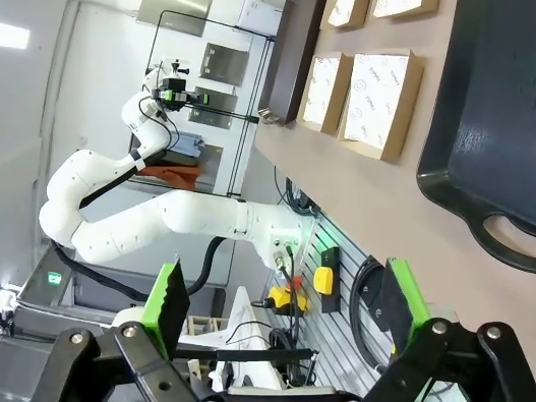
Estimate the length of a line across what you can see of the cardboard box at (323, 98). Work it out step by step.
Physical span ≈ 14.8 cm
Edges: (315, 129), (336, 53)
Span in the image = sqrt((336 - 315)^2 + (129 - 53)^2) = 79 px
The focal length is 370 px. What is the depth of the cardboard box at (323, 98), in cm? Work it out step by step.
Depth = focal length * physical span / span in the image = 370 * 14.8 / 79 = 69.3 cm
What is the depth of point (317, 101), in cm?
69.8
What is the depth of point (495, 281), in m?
0.28
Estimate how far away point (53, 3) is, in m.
2.78
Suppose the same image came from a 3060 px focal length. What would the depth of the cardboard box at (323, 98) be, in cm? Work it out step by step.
Depth = focal length * physical span / span in the image = 3060 * 14.8 / 79 = 573.3 cm
